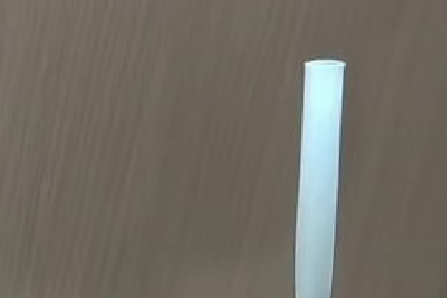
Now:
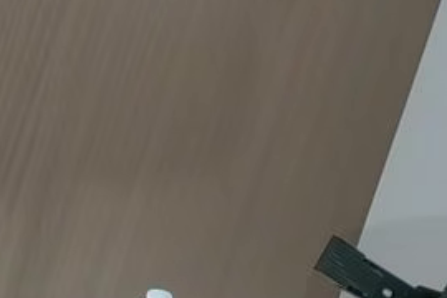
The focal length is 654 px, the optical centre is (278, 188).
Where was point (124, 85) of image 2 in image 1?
[220, 153]
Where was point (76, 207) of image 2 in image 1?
[180, 294]
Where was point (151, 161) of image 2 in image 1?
[255, 229]
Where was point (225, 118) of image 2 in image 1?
hidden
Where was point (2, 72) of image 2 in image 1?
[86, 167]
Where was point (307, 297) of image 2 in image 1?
out of view
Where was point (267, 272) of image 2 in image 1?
out of view
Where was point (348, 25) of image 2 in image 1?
out of view
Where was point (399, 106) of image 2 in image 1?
out of view
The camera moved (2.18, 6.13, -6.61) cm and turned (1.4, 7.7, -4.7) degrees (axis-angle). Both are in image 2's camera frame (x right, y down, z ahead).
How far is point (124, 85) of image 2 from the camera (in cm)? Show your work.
Same point in image 1: (220, 153)
Lens distortion: small
Corrected for the turn = (220, 153) rotated by (-1.4, -7.7, 4.7) degrees = (133, 160)
Parallax in y = 160 - 85 = 75 px
Pixels from centre = 160 - 188 = -28 px
Depth = (focal length · move down - pixels from centre · move ahead) / parallax = (654 · 6.13 - (-28) · (-6.61)) / 75 = (4009.02 - 185.08) / 75 = 3823.94 / 75 = 51.0 cm
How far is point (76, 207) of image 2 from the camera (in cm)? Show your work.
Same point in image 1: (180, 294)
Lens distortion: small
Corrected for the turn = (180, 294) rotated by (-1.4, -7.7, 4.7) degrees = (78, 302)
Parallax in y = 302 - 207 = 95 px
Pixels from centre = 302 - 188 = 114 px
Depth = (focal length · move down - pixels from centre · move ahead) / parallax = (654 · 6.13 - 114 · (-6.61)) / 95 = (4009.02 - (-753.54)) / 95 = 4762.56 / 95 = 50.1 cm
